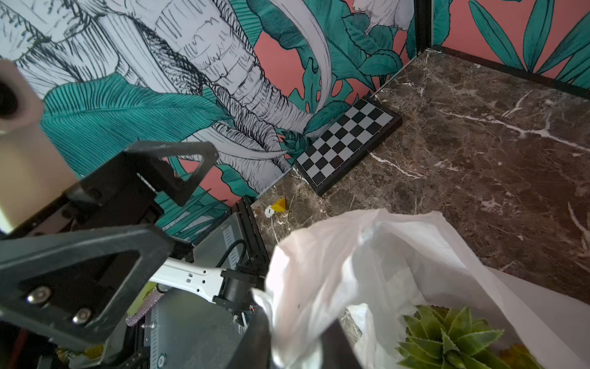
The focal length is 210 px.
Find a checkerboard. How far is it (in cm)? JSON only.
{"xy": [361, 128], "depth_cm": 56.3}
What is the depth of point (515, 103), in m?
0.43
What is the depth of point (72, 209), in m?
0.14
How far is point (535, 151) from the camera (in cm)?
38.2
